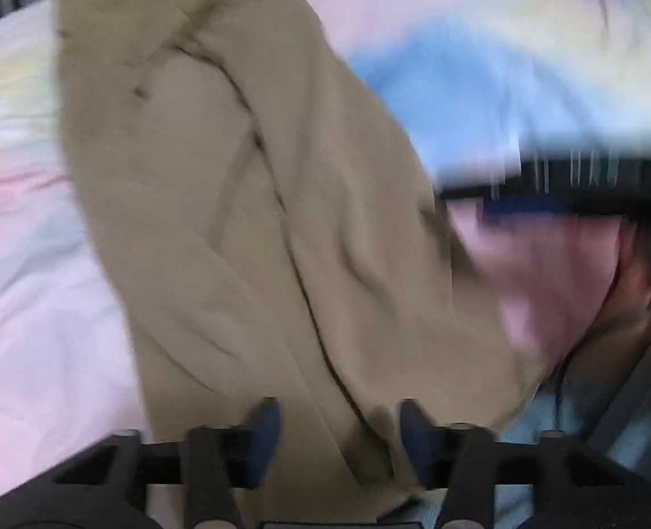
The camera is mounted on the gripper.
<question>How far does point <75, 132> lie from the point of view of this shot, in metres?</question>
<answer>approx. 0.281 metres</answer>
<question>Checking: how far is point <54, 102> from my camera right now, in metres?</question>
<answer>approx. 0.305 metres</answer>
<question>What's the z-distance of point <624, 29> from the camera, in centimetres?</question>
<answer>approx. 61.9 centimetres</answer>
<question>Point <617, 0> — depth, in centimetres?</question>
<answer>approx. 73.1 centimetres</answer>
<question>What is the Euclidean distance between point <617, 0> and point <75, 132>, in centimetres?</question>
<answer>approx. 120.8 centimetres</answer>
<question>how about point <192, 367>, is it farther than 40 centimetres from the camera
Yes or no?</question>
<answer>no</answer>
